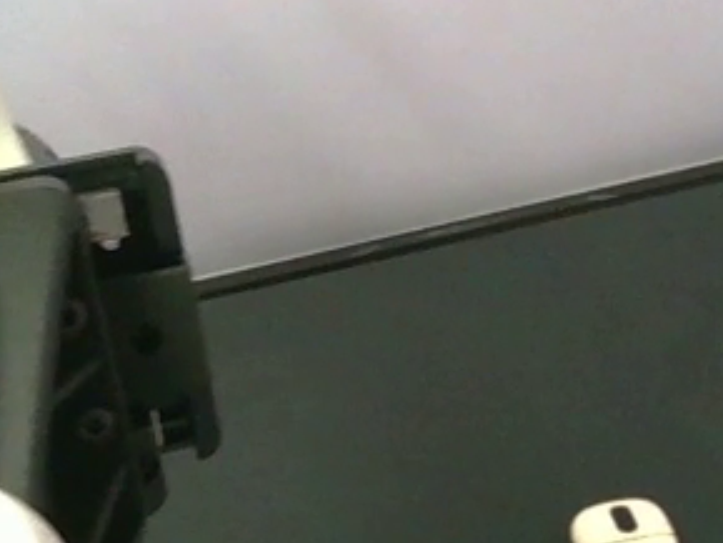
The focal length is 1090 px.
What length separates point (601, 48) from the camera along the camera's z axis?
81.3cm

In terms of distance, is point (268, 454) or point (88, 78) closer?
point (268, 454)

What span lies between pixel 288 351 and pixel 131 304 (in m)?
0.505

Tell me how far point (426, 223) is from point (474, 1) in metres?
0.187

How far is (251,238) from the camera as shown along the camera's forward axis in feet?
2.682

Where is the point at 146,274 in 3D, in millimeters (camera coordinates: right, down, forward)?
(-40, 1, 201)

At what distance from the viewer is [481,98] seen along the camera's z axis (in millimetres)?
806

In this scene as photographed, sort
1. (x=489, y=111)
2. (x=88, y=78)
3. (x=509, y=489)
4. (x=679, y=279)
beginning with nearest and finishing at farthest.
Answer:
(x=509, y=489) → (x=88, y=78) → (x=679, y=279) → (x=489, y=111)

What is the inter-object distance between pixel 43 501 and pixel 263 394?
1.760 feet

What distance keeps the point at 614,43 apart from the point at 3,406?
0.732 metres

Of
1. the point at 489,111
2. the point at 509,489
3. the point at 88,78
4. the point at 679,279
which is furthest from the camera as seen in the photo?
the point at 489,111

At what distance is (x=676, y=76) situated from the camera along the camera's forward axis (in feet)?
2.804

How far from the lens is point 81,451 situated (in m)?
0.174

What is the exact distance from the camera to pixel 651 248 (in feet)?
2.536

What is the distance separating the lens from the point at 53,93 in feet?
2.266

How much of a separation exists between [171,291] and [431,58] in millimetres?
592

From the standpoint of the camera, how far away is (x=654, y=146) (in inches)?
35.22

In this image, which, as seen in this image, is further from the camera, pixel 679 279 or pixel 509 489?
pixel 679 279

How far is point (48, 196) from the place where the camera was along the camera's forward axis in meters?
0.171

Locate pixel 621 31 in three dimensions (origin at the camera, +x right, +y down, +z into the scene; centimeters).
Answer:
(19.0, -17.4, 80.7)

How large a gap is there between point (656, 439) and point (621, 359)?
0.222 feet

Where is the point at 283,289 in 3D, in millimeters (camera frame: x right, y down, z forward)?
(-53, 13, 748)
